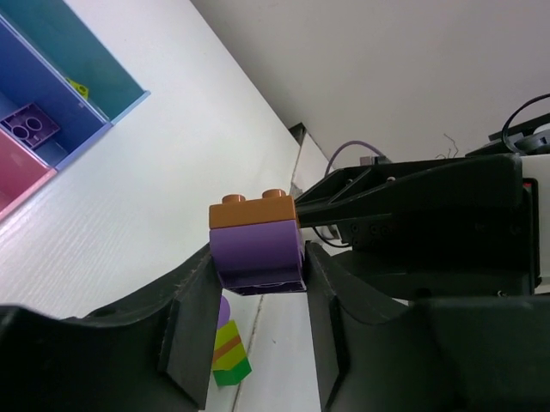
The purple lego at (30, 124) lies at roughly 309 mm from the camera.
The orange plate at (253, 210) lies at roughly 127 mm from the camera.
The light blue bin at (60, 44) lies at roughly 347 mm from the camera.
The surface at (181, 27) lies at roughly 577 mm from the camera.
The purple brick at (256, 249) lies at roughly 123 mm from the camera.
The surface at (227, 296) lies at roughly 462 mm from the camera.
